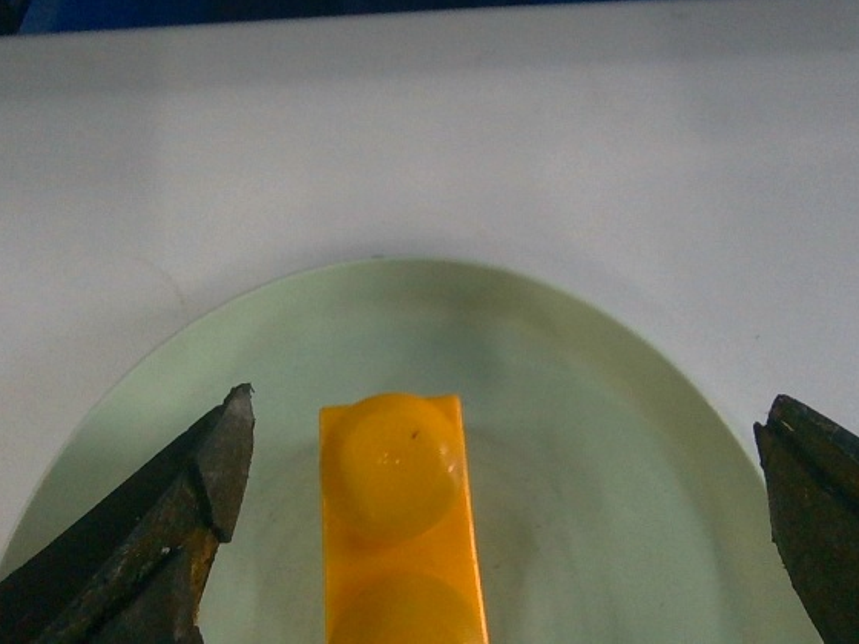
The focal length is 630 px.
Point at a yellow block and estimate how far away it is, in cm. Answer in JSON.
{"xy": [398, 512], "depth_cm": 10.4}
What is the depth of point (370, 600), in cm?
9.7
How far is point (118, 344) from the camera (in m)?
0.173
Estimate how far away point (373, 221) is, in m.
0.193
